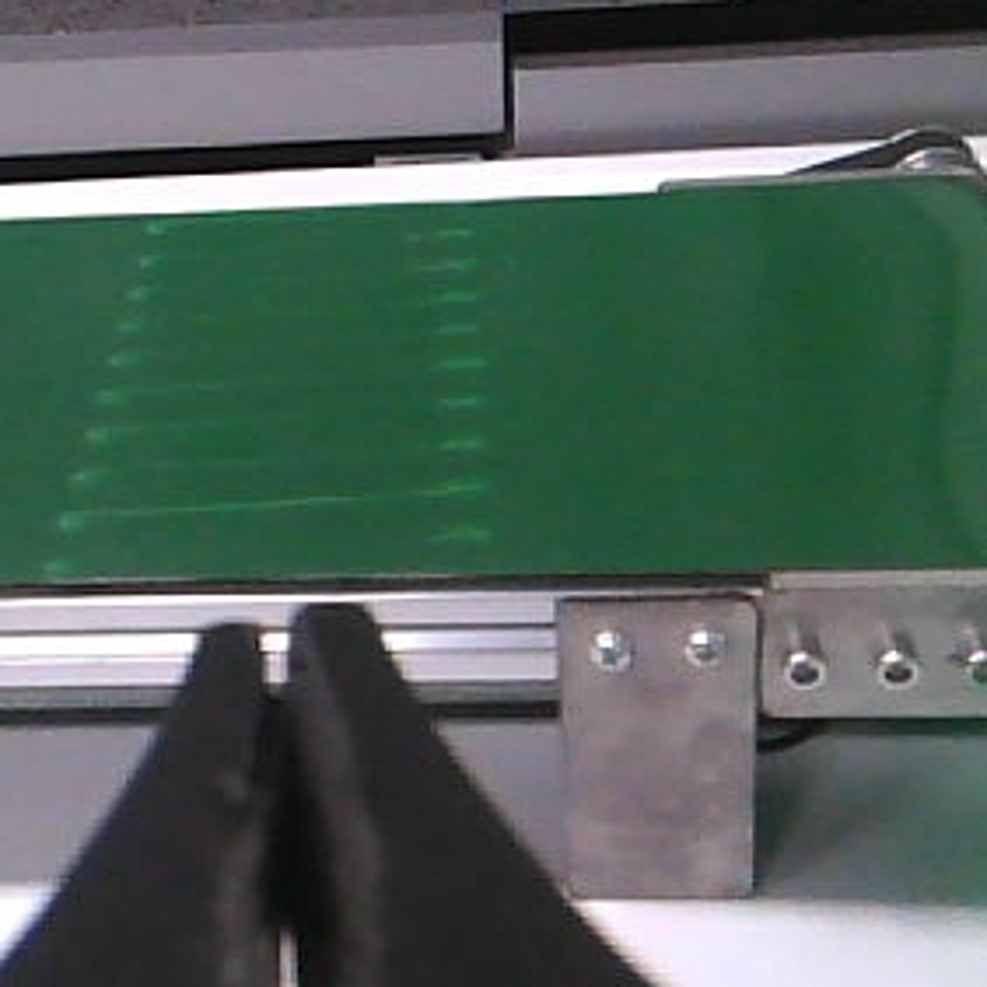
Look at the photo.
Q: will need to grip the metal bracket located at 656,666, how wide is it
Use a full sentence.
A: Width-wise, the metal bracket located at 656,666 comes in at 3.2 cm.
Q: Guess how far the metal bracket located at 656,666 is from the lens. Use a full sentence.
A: The distance from the camera to the metal bracket located at 656,666 is 29.1 cm.
